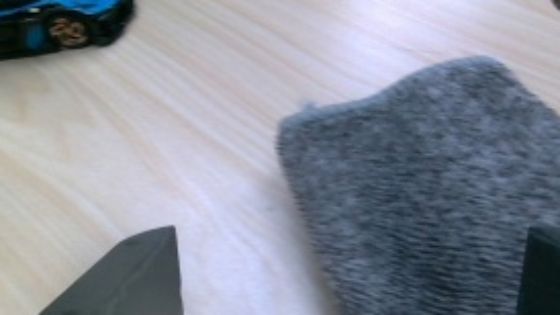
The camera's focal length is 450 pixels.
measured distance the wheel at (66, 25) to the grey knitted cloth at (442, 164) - 22 centimeters
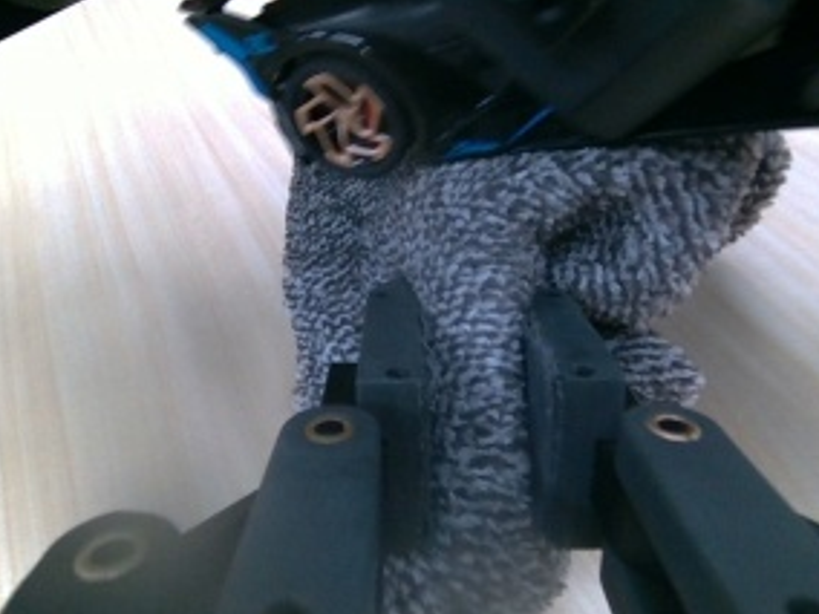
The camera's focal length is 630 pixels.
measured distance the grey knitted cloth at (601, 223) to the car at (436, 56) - 3 centimeters
